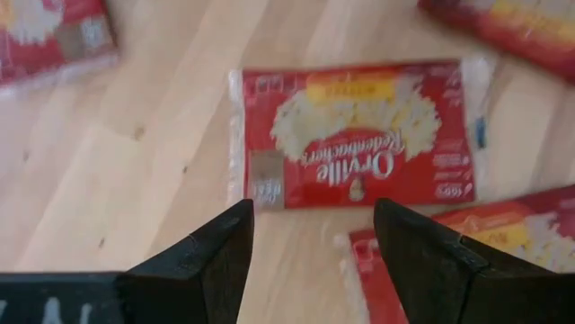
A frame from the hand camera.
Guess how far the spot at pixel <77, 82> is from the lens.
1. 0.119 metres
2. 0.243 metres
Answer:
2.
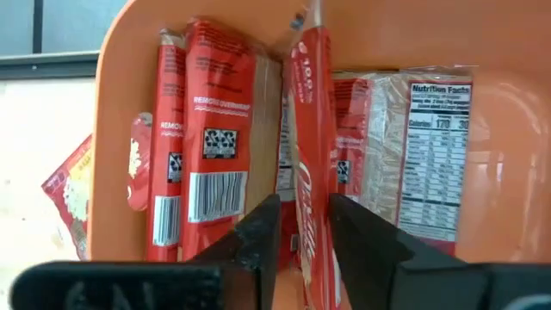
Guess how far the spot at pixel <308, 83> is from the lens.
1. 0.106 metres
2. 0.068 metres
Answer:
1.
